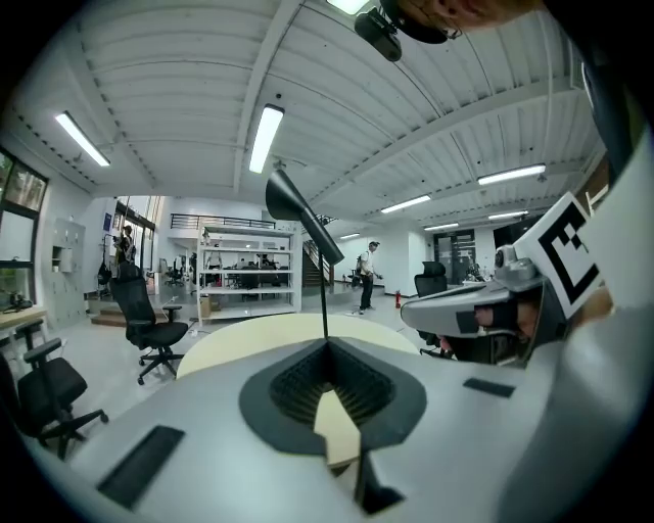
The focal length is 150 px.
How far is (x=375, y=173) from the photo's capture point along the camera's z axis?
8.938 ft

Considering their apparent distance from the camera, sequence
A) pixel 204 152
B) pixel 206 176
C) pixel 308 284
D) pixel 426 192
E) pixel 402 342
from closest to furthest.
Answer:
pixel 402 342, pixel 204 152, pixel 206 176, pixel 426 192, pixel 308 284

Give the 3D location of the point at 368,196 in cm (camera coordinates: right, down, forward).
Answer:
(108.2, -170.0, 376.6)

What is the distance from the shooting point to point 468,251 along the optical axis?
4.818 metres

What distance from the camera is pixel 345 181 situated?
2.862 meters

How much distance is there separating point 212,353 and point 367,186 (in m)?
3.771

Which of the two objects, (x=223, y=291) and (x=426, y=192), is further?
(x=426, y=192)

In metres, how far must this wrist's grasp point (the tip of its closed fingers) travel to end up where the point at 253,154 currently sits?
2.336

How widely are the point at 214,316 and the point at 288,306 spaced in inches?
64.13

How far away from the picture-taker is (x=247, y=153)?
2052 millimetres

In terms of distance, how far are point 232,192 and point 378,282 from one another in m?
5.852

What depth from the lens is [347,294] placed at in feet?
16.378

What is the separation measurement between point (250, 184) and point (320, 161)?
169.1 cm

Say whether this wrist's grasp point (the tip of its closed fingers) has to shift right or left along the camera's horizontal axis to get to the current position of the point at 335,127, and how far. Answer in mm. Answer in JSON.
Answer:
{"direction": "right", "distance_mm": 110}

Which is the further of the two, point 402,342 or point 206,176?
point 206,176

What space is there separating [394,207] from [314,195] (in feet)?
6.663

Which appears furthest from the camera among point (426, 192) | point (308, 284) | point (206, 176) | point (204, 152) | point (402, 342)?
point (308, 284)

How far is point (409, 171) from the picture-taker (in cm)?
253.3

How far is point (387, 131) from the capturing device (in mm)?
1652

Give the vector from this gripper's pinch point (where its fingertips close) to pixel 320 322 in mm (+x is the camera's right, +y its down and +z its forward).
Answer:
(-54, 383, 956)

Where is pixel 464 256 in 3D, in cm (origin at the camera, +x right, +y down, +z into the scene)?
(546.4, -19.5, 493.5)

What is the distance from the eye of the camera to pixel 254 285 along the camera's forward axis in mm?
3338

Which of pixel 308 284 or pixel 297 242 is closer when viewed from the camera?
pixel 297 242

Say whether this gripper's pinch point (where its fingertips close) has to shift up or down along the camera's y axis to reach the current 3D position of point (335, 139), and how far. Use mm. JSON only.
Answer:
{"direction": "up", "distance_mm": 1836}

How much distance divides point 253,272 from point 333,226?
14.049 feet

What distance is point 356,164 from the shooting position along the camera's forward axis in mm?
2494

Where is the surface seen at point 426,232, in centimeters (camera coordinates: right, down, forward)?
(415.1, -122.6, 571.4)
